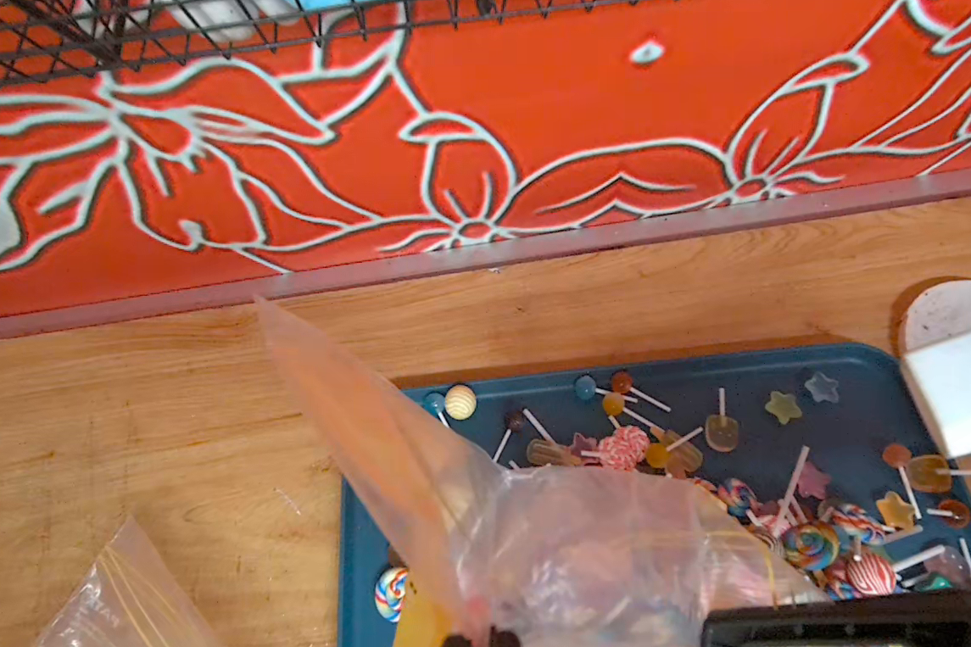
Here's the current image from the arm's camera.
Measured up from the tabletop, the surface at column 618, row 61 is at 124 mm.
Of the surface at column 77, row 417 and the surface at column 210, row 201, the surface at column 210, row 201 is higher.
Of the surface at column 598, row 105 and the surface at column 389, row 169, the surface at column 598, row 105 is higher.
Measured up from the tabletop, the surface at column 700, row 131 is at 61 mm.
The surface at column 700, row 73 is 107 mm above the tabletop.
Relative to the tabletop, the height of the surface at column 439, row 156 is 73 mm.
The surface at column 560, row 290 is 0 mm above the tabletop.
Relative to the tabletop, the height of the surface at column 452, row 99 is 116 mm.
